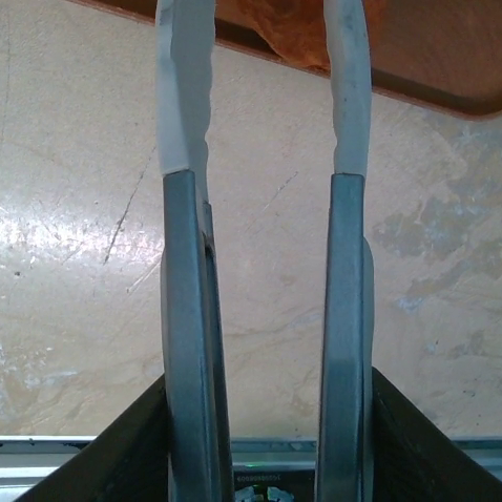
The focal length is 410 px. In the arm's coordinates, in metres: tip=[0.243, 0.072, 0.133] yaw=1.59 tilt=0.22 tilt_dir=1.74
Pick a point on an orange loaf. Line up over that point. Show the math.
Orange loaf: at (296, 34)
Where the gripper would land: (215, 205)
Offset right in the picture ≈ 0.033 m
Offset up in the picture ≈ 0.076 m
Picture right, in the arm's axes = (cos(yaw), sin(yaw)) = (cos(1.59), sin(1.59)) = (-0.019, 1.000)
Picture up, in the arm's axes = (-sin(yaw), cos(yaw)) = (-1.000, -0.019)
Move = offset right × picture right + offset up × picture up = 0.033 × (-0.019, 1.000) + 0.076 × (-1.000, -0.019) = (-0.077, 0.032) m
Goal = tip + move = (0.243, 0.072) + (-0.077, 0.032) = (0.166, 0.104) m
Length of the move = √((-0.077)² + 0.032²) = 0.083 m
Lined up before moving (within 0.02 m)? 0.083 ≥ 0.02, so no
